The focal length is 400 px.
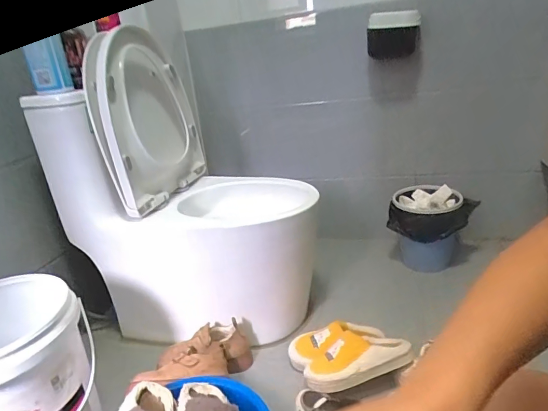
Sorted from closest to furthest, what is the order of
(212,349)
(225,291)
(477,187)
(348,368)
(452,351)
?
(452,351), (348,368), (212,349), (225,291), (477,187)

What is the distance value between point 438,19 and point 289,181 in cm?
61.8

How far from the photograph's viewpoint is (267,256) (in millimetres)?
1041

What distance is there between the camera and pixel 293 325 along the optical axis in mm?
1186

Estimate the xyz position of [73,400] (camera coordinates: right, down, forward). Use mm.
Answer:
(-402, 392, 804)

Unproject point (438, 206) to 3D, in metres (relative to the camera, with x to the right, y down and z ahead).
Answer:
(0.510, 0.002, 1.241)

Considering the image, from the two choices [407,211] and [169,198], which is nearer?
[169,198]

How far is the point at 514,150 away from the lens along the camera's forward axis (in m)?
1.335

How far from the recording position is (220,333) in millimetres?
1037

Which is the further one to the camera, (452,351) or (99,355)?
(99,355)

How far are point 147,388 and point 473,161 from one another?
1200 mm

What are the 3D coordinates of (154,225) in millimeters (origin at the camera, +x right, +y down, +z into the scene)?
(-297, 51, 998)

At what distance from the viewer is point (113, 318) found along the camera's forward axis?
3.957ft

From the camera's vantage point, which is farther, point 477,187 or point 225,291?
point 477,187

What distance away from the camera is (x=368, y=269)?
133.0cm

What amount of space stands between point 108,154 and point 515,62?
1.188m

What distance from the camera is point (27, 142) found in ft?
3.253

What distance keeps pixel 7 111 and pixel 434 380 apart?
107.1cm

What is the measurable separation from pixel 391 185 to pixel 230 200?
57.8 centimetres

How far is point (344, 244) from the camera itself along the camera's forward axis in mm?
1490

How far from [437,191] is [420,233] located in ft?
0.673

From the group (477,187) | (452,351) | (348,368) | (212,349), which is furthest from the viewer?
(477,187)

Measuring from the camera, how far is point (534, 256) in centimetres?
32.9
